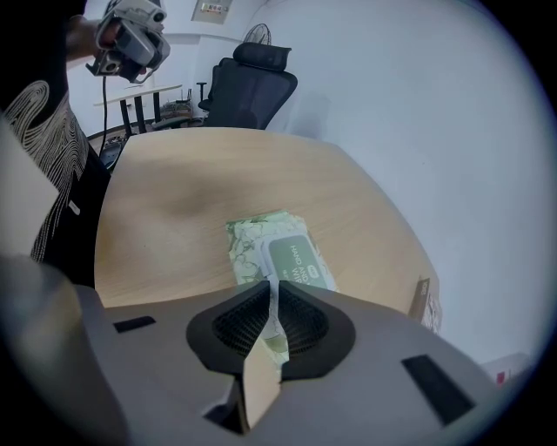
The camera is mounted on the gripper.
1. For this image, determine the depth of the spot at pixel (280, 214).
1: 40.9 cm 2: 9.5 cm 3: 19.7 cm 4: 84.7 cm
3
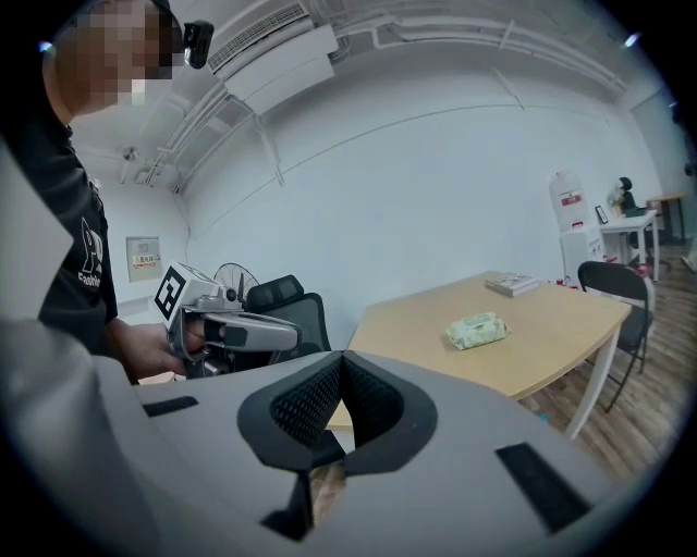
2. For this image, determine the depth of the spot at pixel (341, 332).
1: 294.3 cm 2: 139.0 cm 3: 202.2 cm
2
